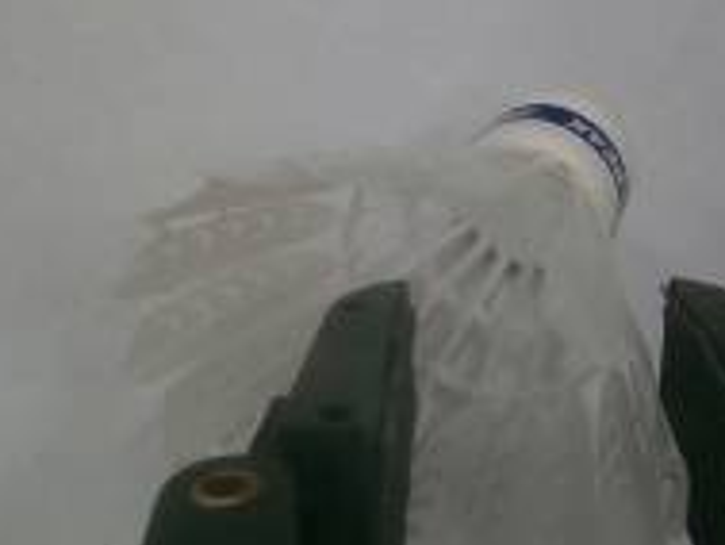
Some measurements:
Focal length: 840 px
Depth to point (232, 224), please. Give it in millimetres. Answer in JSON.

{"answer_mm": 107}

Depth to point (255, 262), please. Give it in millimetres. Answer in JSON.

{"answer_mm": 102}

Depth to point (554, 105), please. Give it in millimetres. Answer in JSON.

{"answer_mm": 110}

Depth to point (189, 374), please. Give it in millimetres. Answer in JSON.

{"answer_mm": 98}

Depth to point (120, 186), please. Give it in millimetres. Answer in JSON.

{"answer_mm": 133}

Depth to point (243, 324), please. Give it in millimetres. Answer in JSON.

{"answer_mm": 99}

